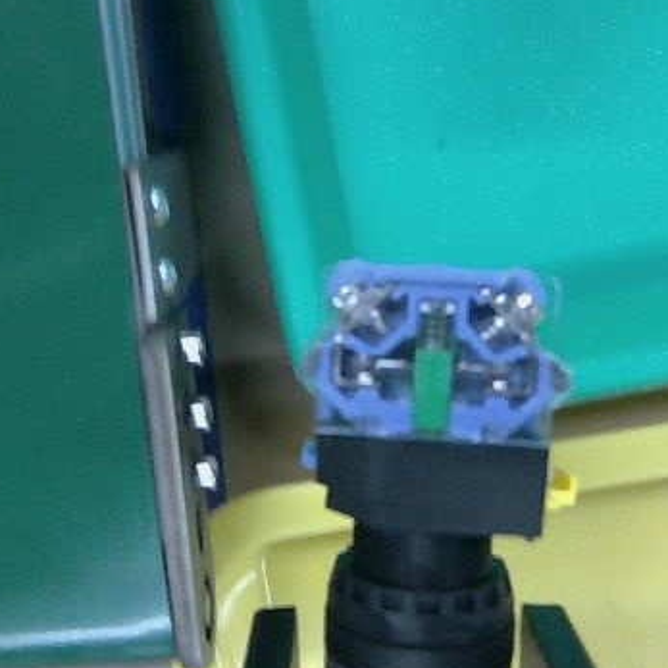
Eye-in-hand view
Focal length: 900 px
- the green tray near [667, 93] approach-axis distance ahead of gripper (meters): 0.086
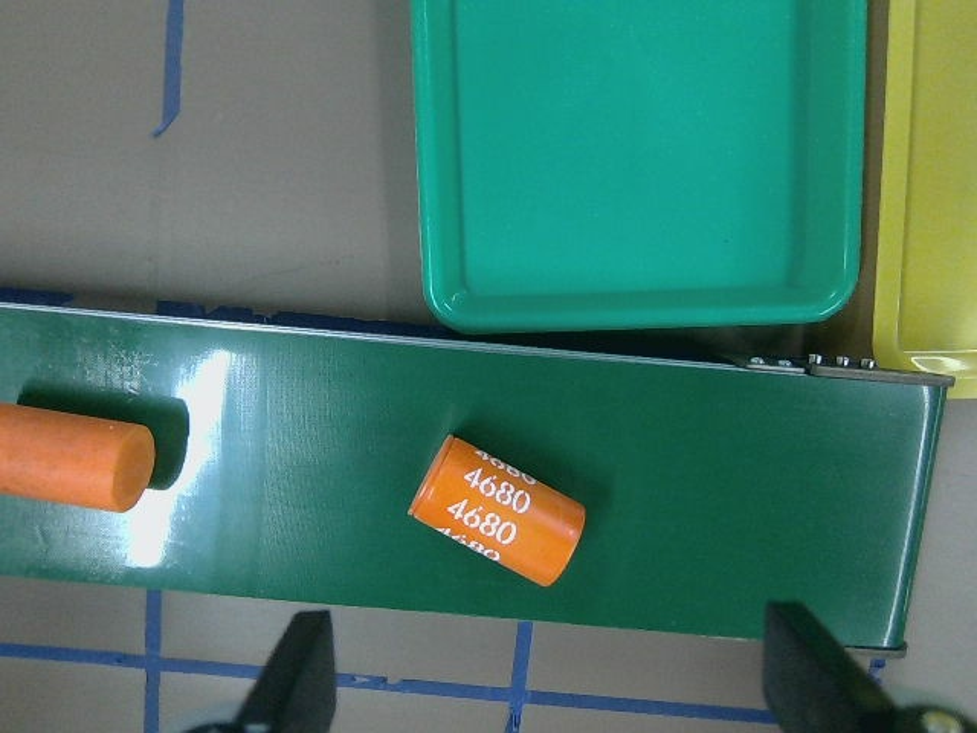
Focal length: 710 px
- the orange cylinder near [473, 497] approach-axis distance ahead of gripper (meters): 0.199
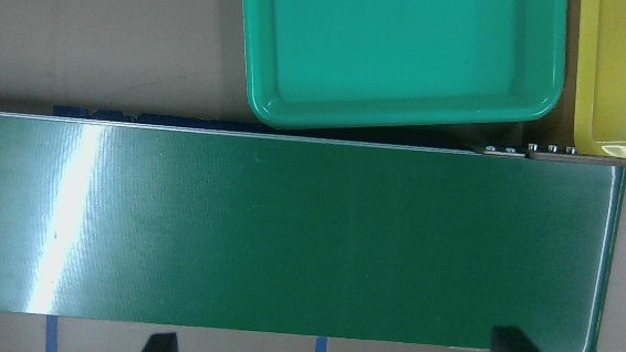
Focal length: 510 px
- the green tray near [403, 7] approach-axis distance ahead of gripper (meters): 0.280
